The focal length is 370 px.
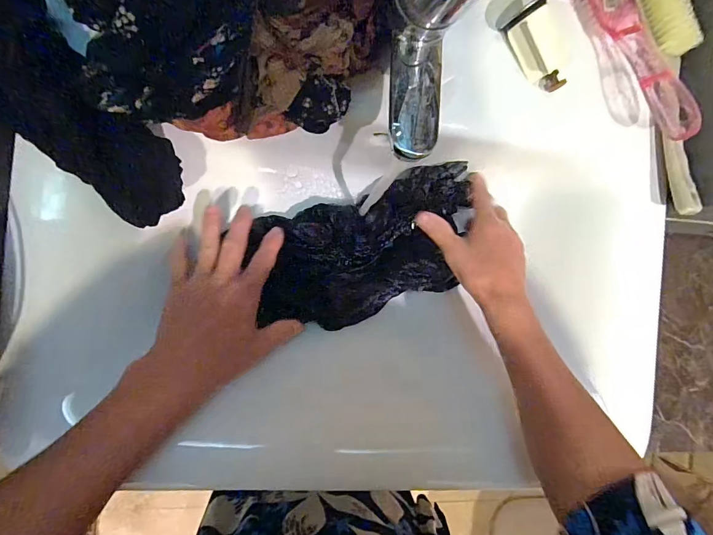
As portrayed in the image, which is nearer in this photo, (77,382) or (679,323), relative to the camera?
(77,382)

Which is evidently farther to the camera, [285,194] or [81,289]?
[285,194]

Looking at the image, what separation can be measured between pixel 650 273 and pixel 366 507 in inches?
15.51

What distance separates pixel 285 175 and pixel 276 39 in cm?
20.3

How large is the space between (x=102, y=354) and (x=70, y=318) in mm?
39

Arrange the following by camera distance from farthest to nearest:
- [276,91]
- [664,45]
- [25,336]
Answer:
[664,45] > [25,336] > [276,91]

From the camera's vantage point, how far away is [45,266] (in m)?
0.271

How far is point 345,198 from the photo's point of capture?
0.435m

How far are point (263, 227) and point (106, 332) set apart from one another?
6.49 inches

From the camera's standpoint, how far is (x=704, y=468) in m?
0.571

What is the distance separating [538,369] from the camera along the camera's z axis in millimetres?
285

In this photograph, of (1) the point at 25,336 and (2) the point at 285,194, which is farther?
(2) the point at 285,194

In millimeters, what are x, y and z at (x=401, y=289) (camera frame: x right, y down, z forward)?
(49, 23, 394)

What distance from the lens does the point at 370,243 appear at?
16.13 inches

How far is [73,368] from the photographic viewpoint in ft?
0.917

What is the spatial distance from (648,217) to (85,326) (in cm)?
50.4

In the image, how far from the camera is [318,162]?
0.420 m

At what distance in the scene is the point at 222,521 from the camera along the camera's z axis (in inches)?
16.19

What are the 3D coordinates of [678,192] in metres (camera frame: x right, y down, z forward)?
(0.290, -0.067, 0.329)

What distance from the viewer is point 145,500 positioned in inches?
40.41

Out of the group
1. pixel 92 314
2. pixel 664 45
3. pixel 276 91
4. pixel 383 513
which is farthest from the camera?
pixel 383 513

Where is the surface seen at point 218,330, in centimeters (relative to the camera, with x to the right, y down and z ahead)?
(-11.4, 5.2, 30.2)

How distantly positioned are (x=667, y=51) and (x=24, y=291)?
22.95 inches
